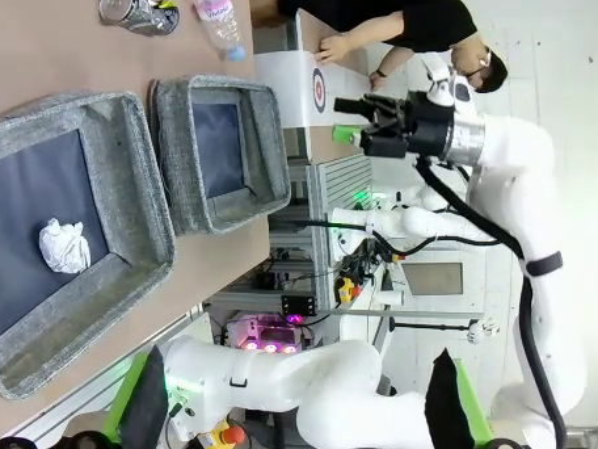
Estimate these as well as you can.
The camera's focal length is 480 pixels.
closest between the surface at (x=43, y=373) and the surface at (x=150, y=254)	The surface at (x=43, y=373)
deeper of the surface at (x=24, y=428) and the surface at (x=575, y=99)	The surface at (x=575, y=99)
lens-to-surface at (x=95, y=138) distance	22 inches
camera-to-surface at (x=568, y=106) distance	82 inches
the surface at (x=106, y=296) depth estimate	22 inches
estimated 3D distance, the surface at (x=150, y=254) to the surface at (x=95, y=138)	7 inches
spatial distance the surface at (x=43, y=373) to the surface at (x=568, y=106)	96 inches
